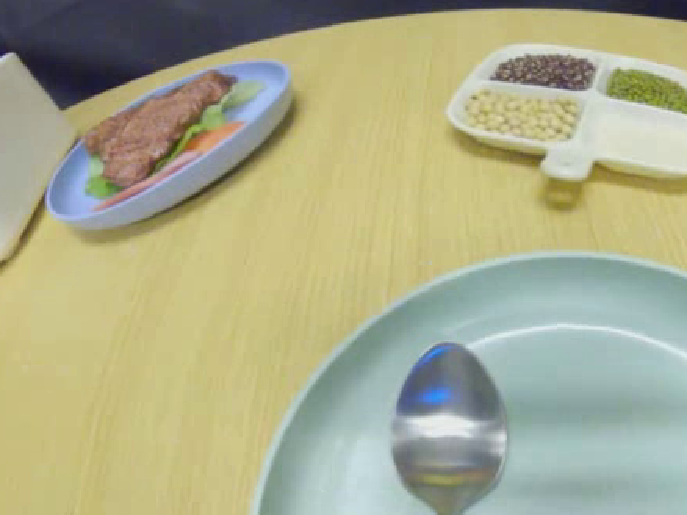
1. Depth to the plate at pixel 683,331, please.
Roughly 151 millimetres.
2. How far into the scene is the table at pixel 57,440, counting from the camera?
I'd say 209 millimetres.
3. How far is the spoon at pixel 445,503 from me, looking through this camera?
132 millimetres from the camera.
4. Out of the point at 631,460 and the point at 144,340, which one is the farther away?
The point at 144,340 is farther.
